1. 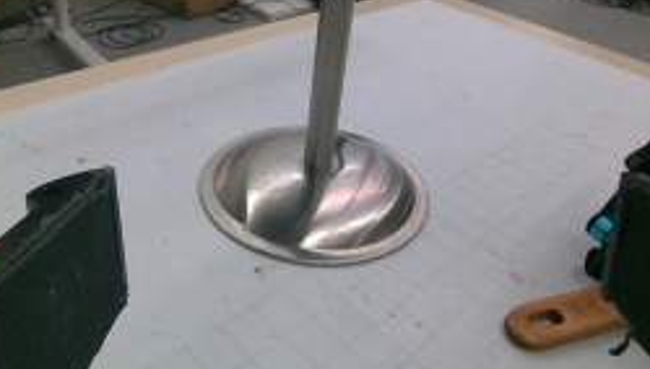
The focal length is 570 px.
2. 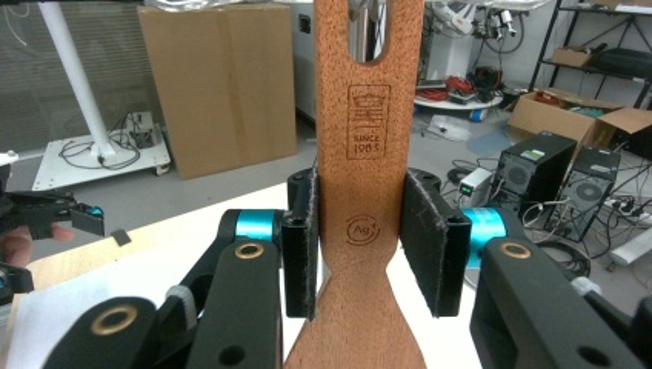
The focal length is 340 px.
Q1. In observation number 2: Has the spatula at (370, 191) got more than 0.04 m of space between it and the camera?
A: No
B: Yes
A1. B

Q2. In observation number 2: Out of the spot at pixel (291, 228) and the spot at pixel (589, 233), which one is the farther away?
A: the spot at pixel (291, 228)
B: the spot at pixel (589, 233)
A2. B

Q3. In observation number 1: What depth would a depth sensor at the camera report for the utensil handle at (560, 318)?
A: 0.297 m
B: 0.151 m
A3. A

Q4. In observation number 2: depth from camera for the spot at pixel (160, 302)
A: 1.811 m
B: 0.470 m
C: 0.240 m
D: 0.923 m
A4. B

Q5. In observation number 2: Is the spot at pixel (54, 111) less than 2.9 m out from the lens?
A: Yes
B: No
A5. A

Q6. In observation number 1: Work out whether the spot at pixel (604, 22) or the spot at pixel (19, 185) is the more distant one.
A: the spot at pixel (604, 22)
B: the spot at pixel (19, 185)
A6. A

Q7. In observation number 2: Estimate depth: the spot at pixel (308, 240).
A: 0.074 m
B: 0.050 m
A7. A

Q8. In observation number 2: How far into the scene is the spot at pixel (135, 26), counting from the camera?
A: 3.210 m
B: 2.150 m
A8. B

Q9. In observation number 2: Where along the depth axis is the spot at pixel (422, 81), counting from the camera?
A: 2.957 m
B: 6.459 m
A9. A

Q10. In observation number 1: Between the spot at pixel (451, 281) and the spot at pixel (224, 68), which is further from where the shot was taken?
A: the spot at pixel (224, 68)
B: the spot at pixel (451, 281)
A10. A

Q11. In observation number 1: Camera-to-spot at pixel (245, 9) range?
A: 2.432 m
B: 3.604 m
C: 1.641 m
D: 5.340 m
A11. A

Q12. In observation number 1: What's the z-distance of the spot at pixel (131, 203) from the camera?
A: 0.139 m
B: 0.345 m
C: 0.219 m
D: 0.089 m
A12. B

